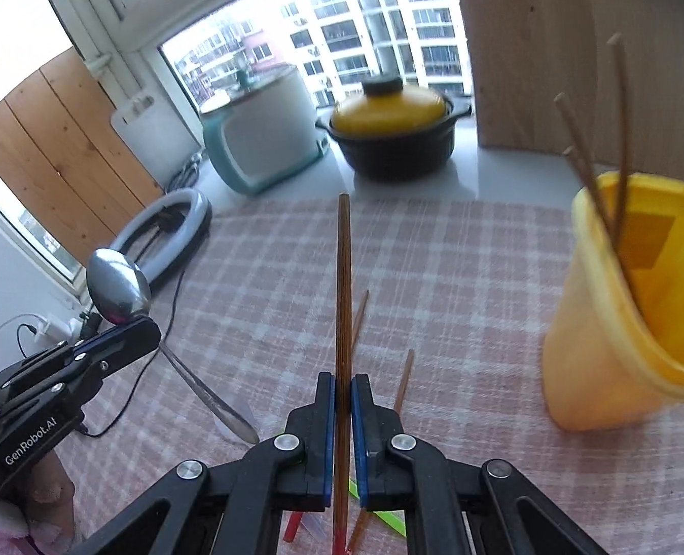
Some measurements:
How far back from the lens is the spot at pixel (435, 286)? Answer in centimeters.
26.9 cm
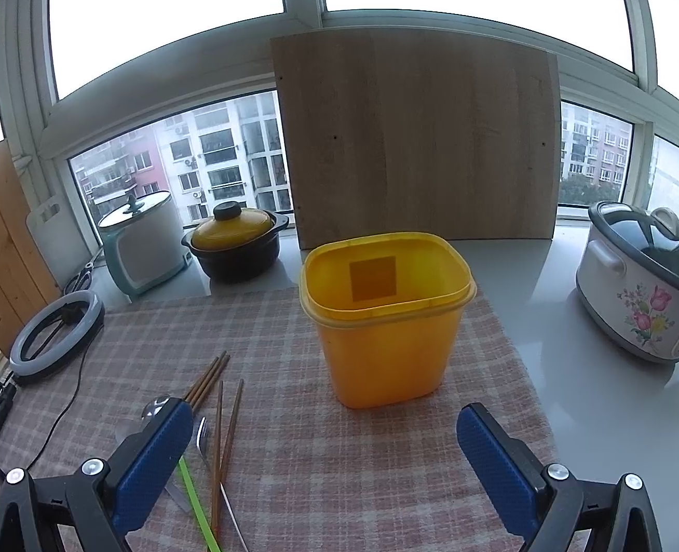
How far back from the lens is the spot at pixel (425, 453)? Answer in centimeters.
26.3 cm
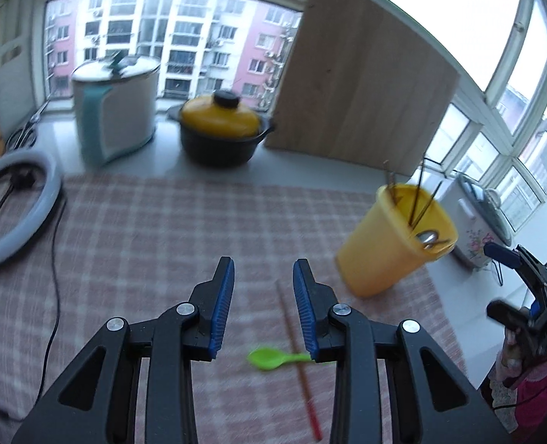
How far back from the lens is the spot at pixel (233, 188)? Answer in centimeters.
38.9 cm
